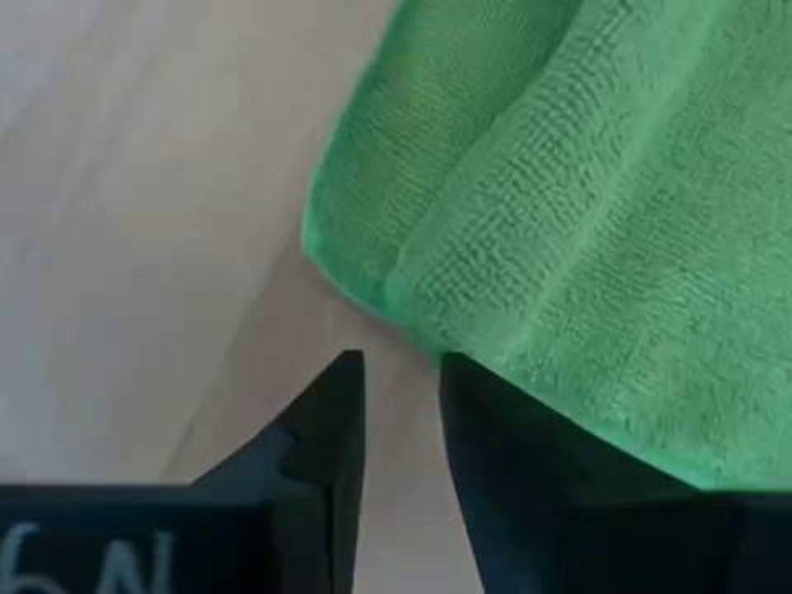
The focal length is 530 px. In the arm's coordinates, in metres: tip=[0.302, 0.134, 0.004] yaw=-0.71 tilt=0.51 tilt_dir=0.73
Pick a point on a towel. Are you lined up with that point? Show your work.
Towel: pixel (591, 200)
Spot straight below the gripper: (381, 384)
Offset right in the picture ≈ 0.046 m
Offset up in the picture ≈ 0.041 m
Picture right, in the arm's axes = (cos(yaw), sin(yaw)) = (cos(-0.71), sin(-0.71)) = (0.758, -0.652)
Picture up, in the arm's axes = (-sin(yaw), cos(yaw)) = (0.652, 0.758)
Move = offset right × picture right + offset up × picture up = 0.046 × (0.758, -0.652) + 0.041 × (0.652, 0.758) = (0.062, 0.001) m
Target = tip + move = (0.302, 0.134) + (0.062, 0.001) = (0.364, 0.135) m
Distance to move = √(0.062² + 0.001²) = 0.062 m
Lined up (within 0.02 m)? 0.062 ≥ 0.02, so no
